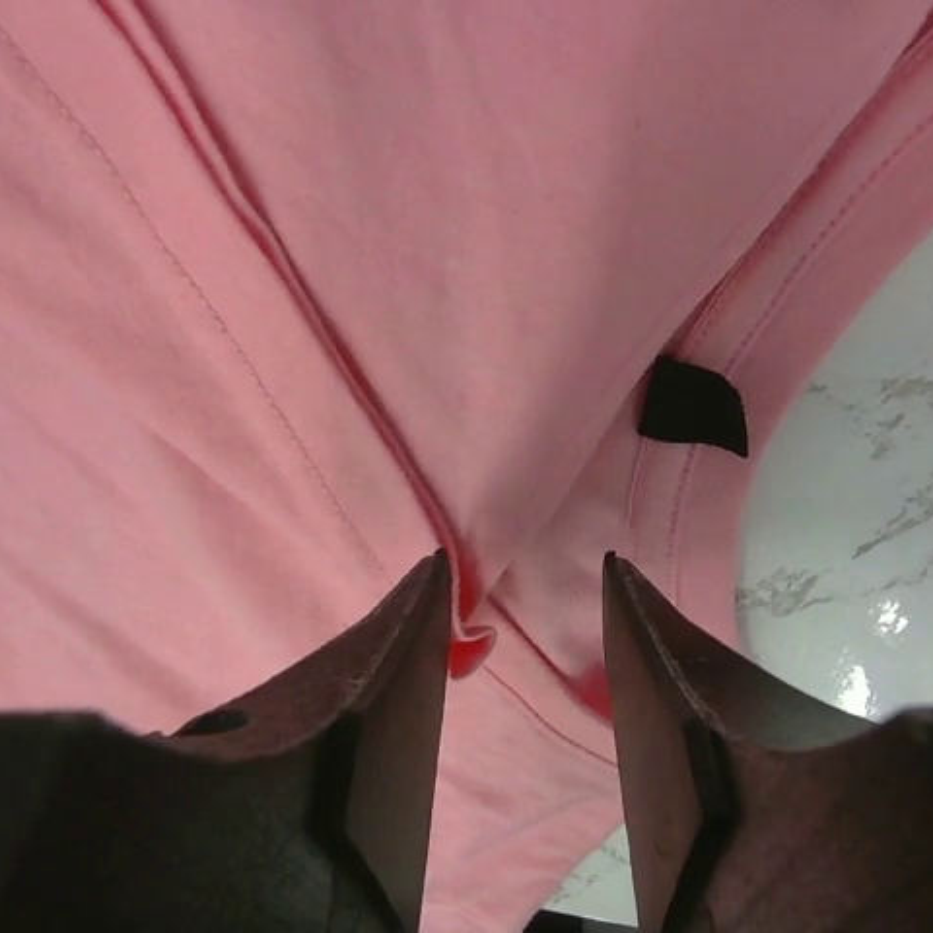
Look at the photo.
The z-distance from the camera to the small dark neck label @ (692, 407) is 5.5 inches.
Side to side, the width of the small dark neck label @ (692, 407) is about 0.7 inches.
